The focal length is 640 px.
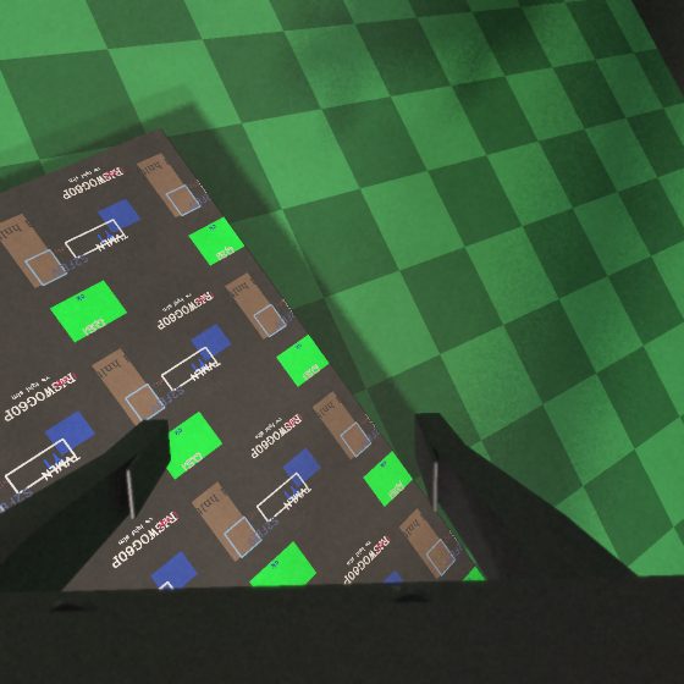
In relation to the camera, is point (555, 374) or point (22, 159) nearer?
point (22, 159)

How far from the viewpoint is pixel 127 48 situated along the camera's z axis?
31.3cm

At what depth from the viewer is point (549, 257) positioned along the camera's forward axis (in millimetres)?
398

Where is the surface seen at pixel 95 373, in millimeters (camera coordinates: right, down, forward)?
(-93, 12, 242)

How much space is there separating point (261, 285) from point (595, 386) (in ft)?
0.719

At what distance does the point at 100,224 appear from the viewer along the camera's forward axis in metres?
0.259

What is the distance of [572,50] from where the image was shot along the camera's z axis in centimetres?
47.0

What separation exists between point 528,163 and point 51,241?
296mm

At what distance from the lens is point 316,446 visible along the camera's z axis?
271mm

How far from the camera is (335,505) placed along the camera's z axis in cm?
26.7

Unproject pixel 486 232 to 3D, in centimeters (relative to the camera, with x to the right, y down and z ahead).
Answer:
(8.6, -6.5, 38.1)

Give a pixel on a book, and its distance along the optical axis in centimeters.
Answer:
(207, 358), 26.2 centimeters

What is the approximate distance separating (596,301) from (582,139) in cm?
12.2

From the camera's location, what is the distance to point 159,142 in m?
0.280

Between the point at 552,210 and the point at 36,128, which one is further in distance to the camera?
the point at 552,210

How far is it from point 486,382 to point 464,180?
0.125m

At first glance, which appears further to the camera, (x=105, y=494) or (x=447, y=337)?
(x=447, y=337)

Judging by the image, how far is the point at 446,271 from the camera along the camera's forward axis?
0.359m
